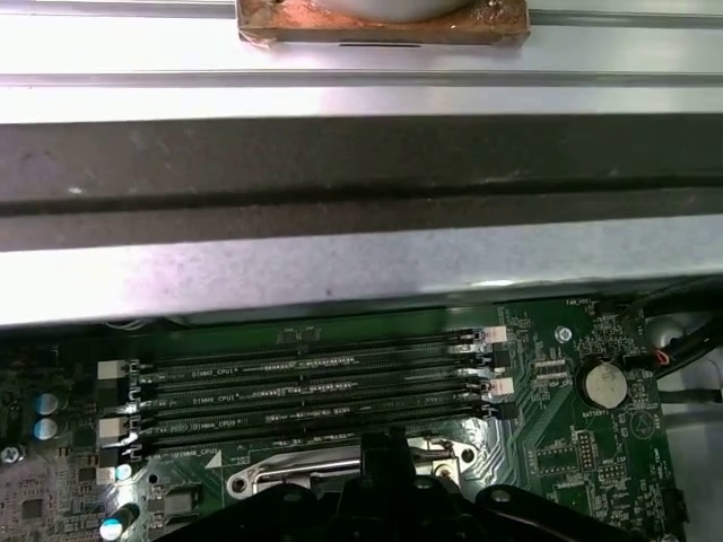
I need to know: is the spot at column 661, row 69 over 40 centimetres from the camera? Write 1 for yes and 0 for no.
0
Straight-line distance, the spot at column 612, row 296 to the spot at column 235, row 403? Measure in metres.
0.176 metres
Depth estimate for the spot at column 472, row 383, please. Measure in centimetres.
19.0 centimetres
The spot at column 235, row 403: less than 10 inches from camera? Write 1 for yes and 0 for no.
1
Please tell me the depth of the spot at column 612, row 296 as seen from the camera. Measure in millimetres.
209 millimetres
